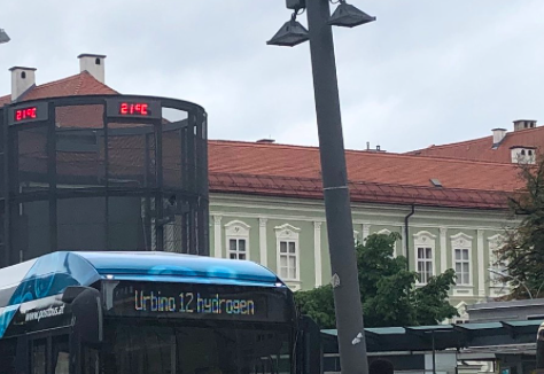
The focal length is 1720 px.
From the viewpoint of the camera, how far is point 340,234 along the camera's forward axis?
1260 centimetres

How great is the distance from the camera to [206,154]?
36865 mm

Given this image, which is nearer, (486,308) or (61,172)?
(61,172)

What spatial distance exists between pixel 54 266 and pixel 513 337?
49.6 ft

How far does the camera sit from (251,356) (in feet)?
58.2

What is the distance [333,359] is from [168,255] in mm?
18597

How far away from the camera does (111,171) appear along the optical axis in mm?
33764

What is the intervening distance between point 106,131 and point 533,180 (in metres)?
33.8

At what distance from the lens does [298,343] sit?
18.1 meters

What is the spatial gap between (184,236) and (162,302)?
17020 millimetres

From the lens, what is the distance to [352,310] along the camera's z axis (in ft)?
40.9

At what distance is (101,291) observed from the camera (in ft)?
56.8

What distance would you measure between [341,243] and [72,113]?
72.9 ft

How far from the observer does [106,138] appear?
112 feet

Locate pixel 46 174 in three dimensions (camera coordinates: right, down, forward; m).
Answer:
(-4.43, -0.24, 33.73)

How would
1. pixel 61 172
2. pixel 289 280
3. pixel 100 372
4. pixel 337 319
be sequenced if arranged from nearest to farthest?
pixel 337 319, pixel 100 372, pixel 61 172, pixel 289 280

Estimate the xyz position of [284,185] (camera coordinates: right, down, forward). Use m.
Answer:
(0.55, -0.08, 78.39)

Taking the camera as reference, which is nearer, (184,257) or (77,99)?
(184,257)

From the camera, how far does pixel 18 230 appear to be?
33679 millimetres

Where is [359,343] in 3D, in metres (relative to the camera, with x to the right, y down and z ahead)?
(0.64, 1.14, 12.44)

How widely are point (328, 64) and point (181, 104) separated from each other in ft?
75.4

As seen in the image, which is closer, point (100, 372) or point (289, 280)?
point (100, 372)

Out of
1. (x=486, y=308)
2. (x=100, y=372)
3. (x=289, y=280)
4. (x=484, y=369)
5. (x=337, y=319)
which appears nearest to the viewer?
(x=337, y=319)
